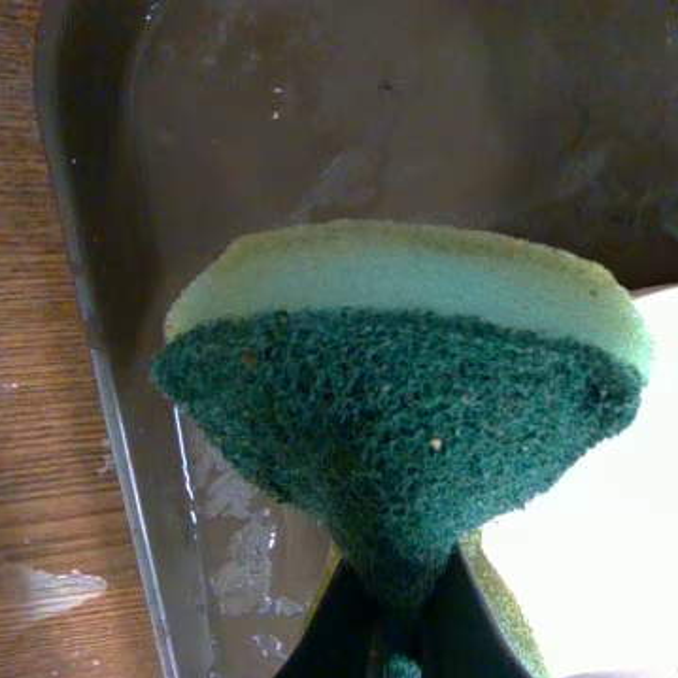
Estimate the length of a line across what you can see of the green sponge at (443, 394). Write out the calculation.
True size ≈ 4.3 cm
Opposite edges: (290, 230), (537, 494)
Size in the image = √((537 - 290)² + (494 - 230)²) = 362 px
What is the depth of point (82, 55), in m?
0.120
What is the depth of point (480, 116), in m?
0.153
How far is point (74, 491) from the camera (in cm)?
16.8
